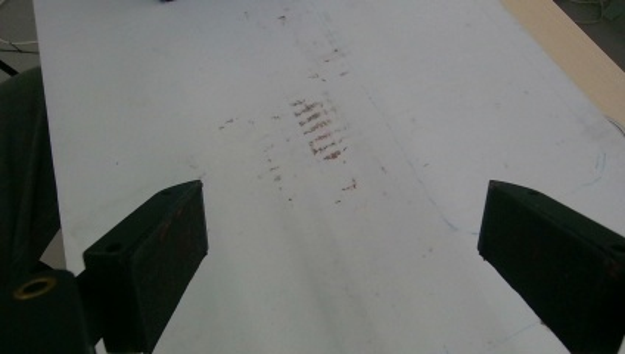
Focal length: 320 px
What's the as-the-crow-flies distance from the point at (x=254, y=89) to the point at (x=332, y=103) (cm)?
8 cm

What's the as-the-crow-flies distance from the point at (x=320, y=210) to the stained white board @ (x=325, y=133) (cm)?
8 cm

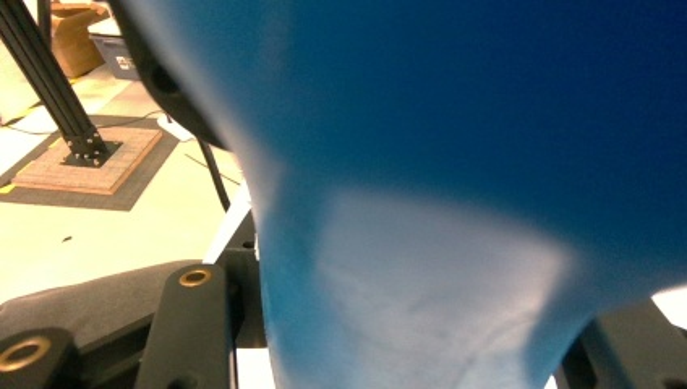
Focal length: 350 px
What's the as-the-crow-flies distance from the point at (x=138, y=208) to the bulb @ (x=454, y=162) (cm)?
149 cm

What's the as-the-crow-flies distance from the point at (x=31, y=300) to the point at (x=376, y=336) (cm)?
44 cm

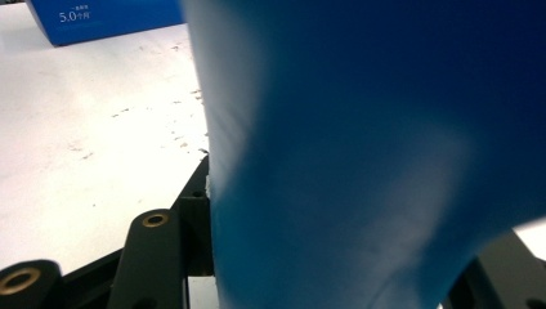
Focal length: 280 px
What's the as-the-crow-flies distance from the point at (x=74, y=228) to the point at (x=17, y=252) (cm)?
3 cm

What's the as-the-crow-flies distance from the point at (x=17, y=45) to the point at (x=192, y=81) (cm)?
24 cm

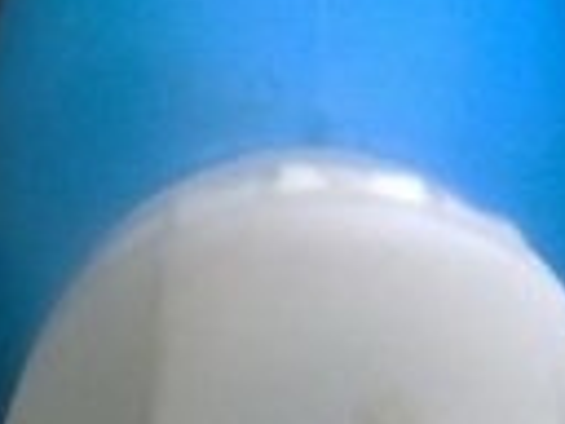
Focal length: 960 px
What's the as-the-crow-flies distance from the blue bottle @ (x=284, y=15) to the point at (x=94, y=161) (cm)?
2 cm

